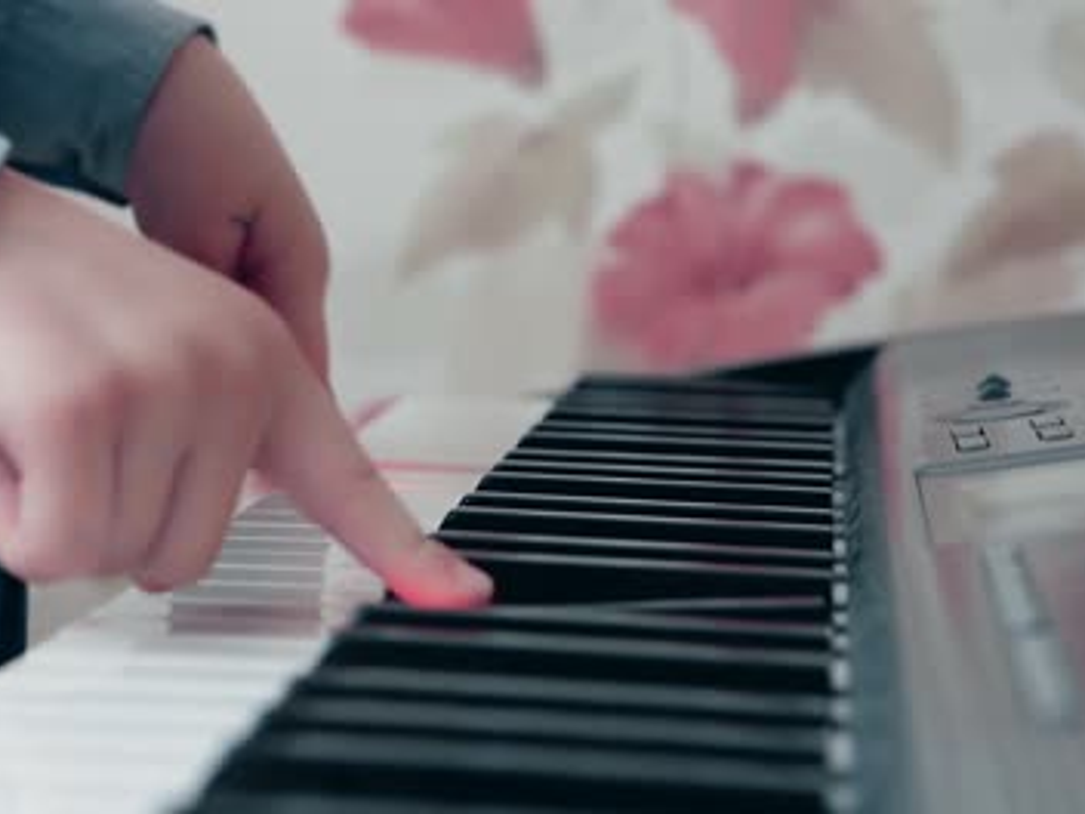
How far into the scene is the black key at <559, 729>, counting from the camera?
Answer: around 42.6 cm
